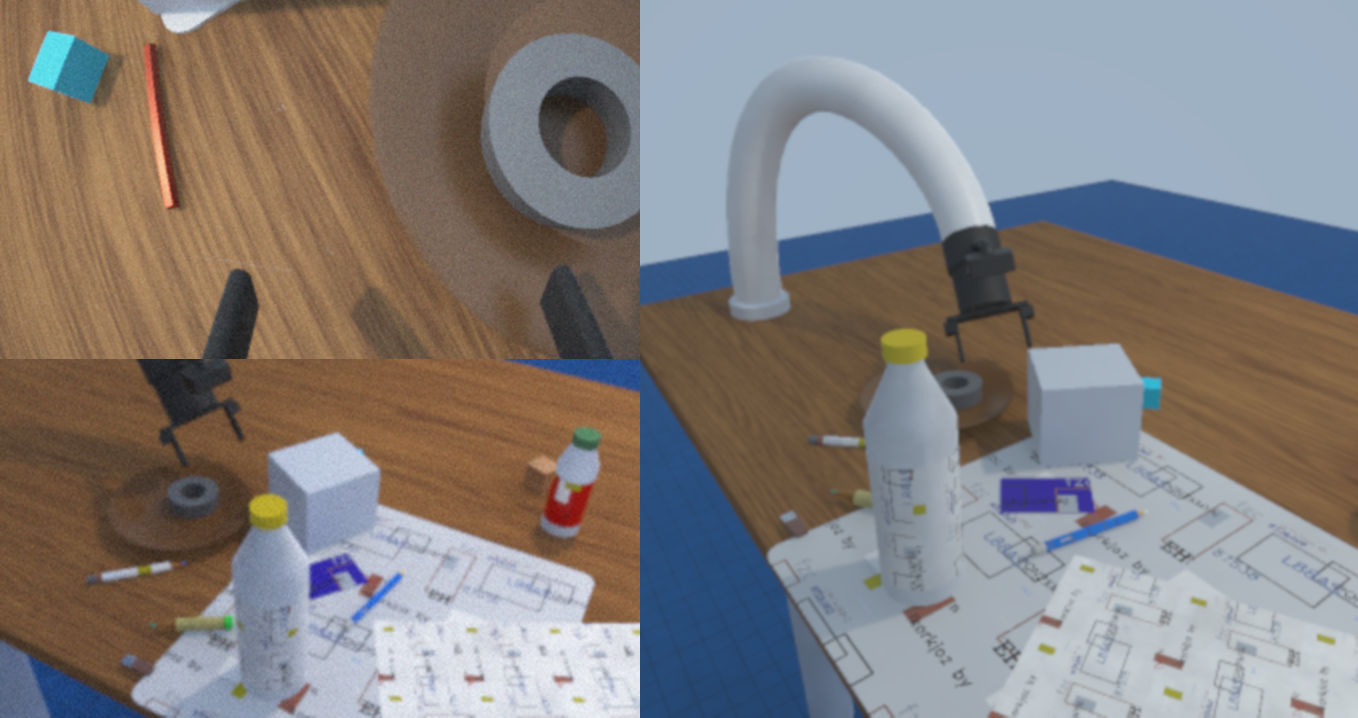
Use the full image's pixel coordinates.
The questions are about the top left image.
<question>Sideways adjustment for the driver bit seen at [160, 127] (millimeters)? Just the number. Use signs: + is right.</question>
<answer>-95</answer>
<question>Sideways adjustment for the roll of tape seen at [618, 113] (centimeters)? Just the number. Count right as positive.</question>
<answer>+7.3</answer>
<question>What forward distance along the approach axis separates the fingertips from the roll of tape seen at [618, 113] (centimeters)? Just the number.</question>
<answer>3.7</answer>
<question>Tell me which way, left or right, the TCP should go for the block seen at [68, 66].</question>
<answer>left</answer>
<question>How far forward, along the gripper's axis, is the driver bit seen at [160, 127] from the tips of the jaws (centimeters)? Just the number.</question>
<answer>7.0</answer>
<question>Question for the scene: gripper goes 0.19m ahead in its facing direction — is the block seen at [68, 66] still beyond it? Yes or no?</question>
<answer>no</answer>
